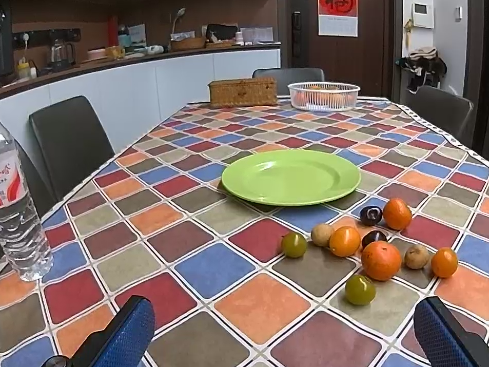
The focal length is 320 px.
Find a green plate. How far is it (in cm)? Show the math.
Pixel: (280, 176)
Endpoints: (221, 177), (360, 177)
Span in pixels = 360 - 221 = 139 px
Real span: about 21.9 cm
Depth = focal length * real span / span in pixels = 320 * 21.9 / 139 = 50.4 cm
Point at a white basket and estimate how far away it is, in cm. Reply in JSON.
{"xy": [320, 97], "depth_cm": 101.3}
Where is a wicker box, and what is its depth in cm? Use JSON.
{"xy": [243, 92], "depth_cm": 111.4}
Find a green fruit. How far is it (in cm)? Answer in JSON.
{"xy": [360, 291], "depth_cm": 26.8}
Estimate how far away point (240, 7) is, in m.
2.029
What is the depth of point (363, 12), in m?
2.213
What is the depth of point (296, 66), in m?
2.452
